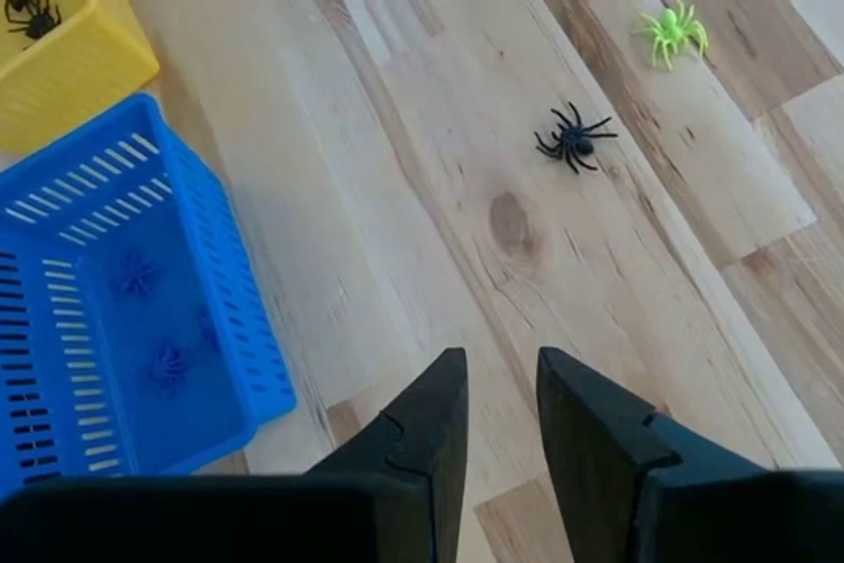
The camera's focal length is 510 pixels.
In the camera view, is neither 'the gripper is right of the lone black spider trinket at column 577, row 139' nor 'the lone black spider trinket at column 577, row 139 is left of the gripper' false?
no

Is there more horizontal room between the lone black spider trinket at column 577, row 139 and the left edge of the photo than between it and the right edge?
yes

